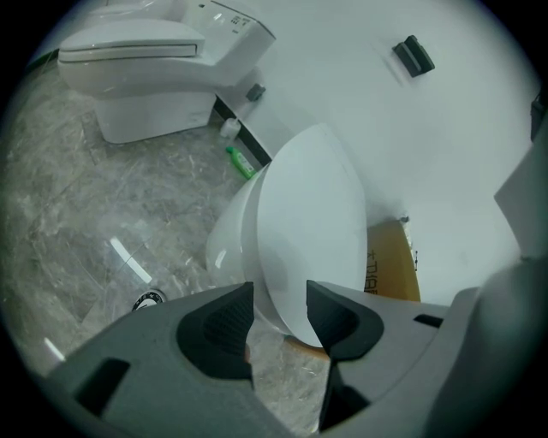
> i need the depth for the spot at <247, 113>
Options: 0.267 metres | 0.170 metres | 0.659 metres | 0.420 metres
0.659 metres
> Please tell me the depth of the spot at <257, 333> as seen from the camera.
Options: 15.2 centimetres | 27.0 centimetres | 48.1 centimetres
48.1 centimetres
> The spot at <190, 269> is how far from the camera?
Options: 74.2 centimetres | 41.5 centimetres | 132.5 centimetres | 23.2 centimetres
41.5 centimetres
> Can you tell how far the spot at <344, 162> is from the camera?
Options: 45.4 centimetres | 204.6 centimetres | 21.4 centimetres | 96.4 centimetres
45.4 centimetres
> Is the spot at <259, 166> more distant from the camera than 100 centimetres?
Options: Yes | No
No
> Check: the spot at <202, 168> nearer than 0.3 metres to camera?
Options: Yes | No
No
